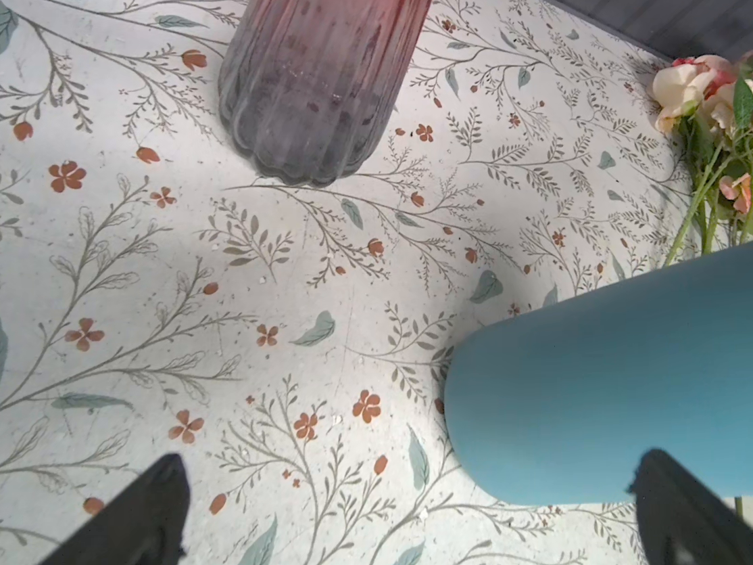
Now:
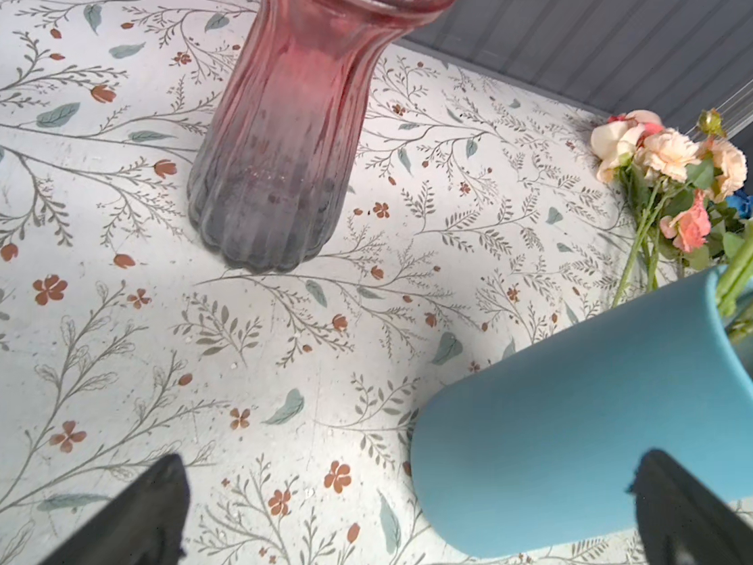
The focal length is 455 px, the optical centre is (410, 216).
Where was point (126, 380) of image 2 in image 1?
[147, 282]
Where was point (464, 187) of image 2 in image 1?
[514, 119]
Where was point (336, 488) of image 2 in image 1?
[365, 417]
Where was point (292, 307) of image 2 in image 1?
[326, 225]
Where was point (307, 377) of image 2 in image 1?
[339, 300]
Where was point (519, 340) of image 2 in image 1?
[562, 287]
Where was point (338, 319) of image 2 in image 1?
[375, 244]
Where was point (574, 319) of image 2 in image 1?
[620, 272]
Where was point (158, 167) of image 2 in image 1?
[187, 57]
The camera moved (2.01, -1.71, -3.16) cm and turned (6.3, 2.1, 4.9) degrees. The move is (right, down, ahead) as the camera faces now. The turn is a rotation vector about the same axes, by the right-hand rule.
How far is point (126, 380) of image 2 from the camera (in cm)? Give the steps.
In image 1: (147, 282)
Lens distortion: small, but non-square pixels can throw off triangulation
Estimated depth ≈ 25.3 cm
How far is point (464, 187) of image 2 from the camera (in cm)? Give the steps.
In image 1: (514, 119)
Lens distortion: small
Without the rotation = (514, 119) rotated by (-6.3, -2.1, -4.9) degrees = (489, 163)
Disparity in x = 489 − 464 = 25 px
Pixels from centre = 489 − 410 = 79 px
Depth = (focal length × move right − pixels from centre × move ahead) / disparity = (455 × 2.01 − 79 × (-3.16)) / 25 = (914.55 − (-249.64)) / 25 = 1164.19 / 25 = 46.6 cm
